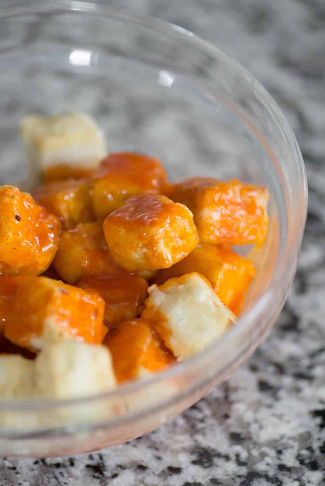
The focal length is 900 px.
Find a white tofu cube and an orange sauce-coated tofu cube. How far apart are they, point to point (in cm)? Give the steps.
White tofu cube: pixel (187, 314), depth ≈ 24.0 cm
Orange sauce-coated tofu cube: pixel (54, 314), depth ≈ 22.7 cm
Offset in the image plane ≈ 3.4 cm
Depth offset = 24.0 - 22.7 = 1.3 cm
Distance = √(offset in the image plane² + depth offset²) = √(3.4² + 1.3²) = 3.6 cm
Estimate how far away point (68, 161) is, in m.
0.304
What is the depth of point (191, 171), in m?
0.338
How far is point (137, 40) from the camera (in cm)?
31.9
